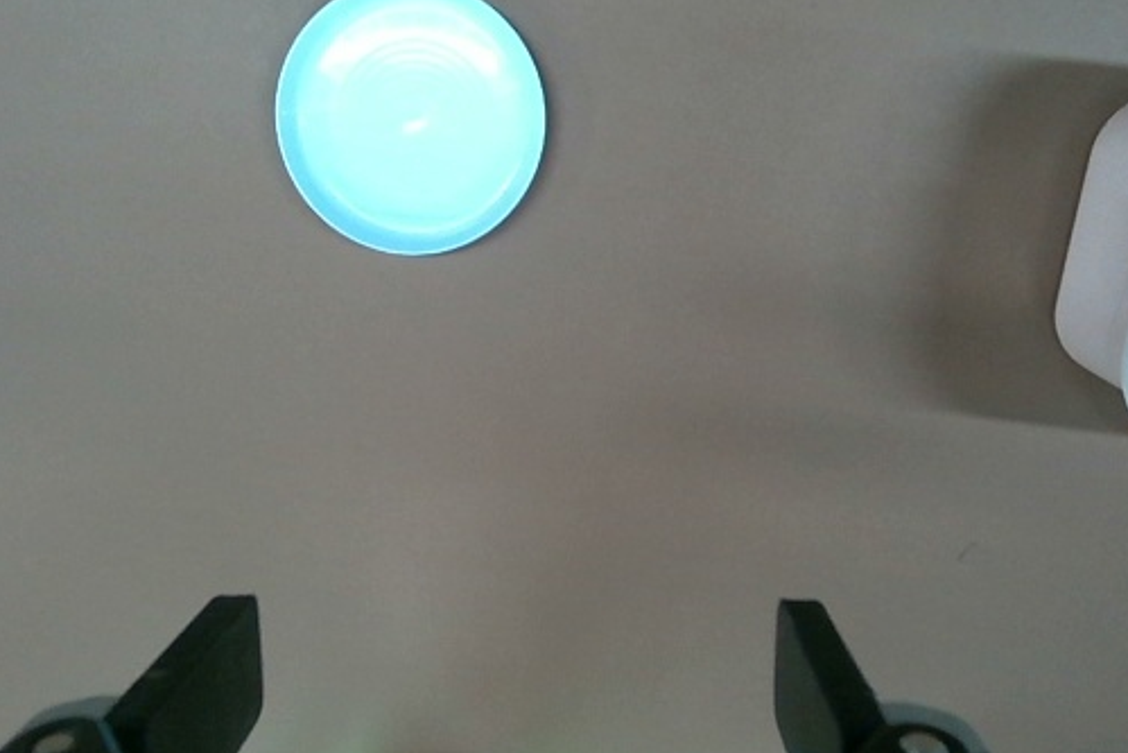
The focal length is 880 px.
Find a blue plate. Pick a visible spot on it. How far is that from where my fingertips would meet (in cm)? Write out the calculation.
Where the fingertips would meet: at (517, 648), depth: about 16.4 cm
Blue plate: at (412, 98), depth: about 60.4 cm
Forward = object depth - fingertip depth = 60.4 - 16.4 = 44.0 cm
Right of the fingertips: about -10.0 cm
Down from the fingertips: about -21.3 cm
Distance = sqrt(forward^2 + right^2 + down^2) = sqrt(44.0^2 + (-10.0)^2 + (-21.3)^2) = 49.9 cm
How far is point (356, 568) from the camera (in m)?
0.686
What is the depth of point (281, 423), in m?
0.663
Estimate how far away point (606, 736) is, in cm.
71.2
